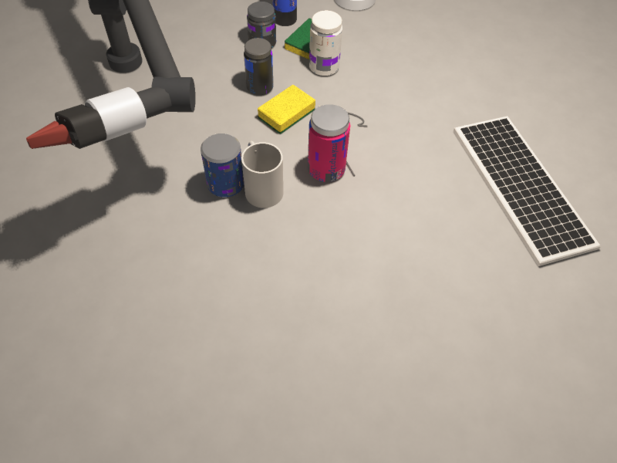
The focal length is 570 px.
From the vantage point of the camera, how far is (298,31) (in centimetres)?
138.9

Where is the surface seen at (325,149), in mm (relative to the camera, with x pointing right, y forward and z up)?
(33, 1068, 154)

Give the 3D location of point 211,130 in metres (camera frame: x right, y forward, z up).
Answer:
(-0.208, 1.226, 0.217)

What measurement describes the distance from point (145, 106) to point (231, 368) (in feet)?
1.476

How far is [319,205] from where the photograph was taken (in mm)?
1119

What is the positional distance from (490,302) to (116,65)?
3.147 feet

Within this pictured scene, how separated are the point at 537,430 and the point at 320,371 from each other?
348mm

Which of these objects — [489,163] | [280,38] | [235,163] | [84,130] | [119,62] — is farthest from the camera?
[280,38]

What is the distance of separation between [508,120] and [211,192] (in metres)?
0.661

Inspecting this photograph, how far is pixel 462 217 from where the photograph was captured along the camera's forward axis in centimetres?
111.1

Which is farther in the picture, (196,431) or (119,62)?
(119,62)

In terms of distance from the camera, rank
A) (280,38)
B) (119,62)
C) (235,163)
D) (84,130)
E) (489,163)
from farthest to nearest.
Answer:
(280,38), (119,62), (489,163), (235,163), (84,130)

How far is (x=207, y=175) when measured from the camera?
1.087 metres

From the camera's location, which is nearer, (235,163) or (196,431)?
(196,431)

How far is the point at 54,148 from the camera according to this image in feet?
3.893

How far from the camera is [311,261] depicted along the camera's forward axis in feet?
3.428

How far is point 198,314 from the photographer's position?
98.0 cm

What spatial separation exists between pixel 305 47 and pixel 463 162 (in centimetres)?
47.1

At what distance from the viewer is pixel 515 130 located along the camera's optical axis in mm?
1225

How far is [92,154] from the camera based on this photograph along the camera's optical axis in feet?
3.870

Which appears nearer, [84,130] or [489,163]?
[84,130]

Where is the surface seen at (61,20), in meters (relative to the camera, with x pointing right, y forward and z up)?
(-0.620, 1.429, 0.529)

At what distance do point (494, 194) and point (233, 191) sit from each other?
1.703 feet
